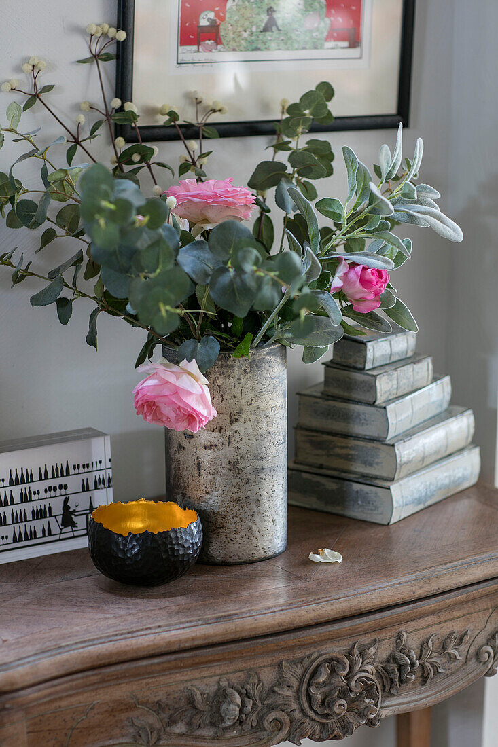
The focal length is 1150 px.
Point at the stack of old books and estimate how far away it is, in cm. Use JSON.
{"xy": [380, 433], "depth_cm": 122.7}
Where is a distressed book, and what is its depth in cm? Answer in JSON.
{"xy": [383, 492], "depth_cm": 121.6}
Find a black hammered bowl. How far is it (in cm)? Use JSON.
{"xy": [143, 542], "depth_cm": 105.2}
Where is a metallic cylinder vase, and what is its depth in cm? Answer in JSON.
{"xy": [237, 460], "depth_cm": 110.4}
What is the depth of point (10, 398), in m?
1.23
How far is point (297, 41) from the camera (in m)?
1.30
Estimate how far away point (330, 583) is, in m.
1.09
